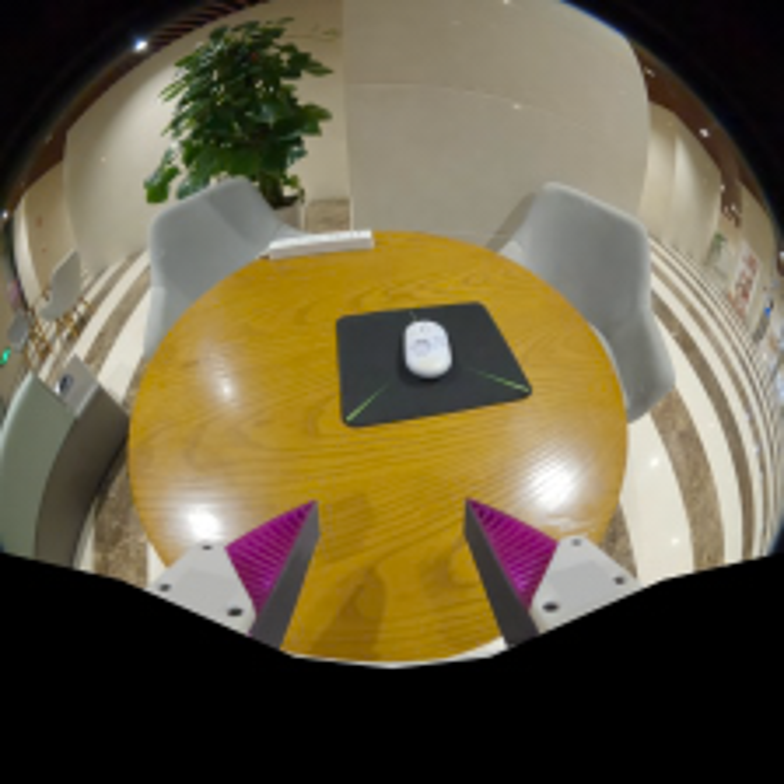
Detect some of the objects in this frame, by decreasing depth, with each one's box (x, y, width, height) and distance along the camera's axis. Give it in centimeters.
gray chair: [144, 178, 160, 179], 95.2 cm
gray chair: [500, 182, 176, 238], 84.9 cm
white power strip: [270, 231, 104, 28], 59.4 cm
black mouse pad: [336, 304, 196, 123], 38.5 cm
white computer mouse: [402, 322, 50, 56], 38.5 cm

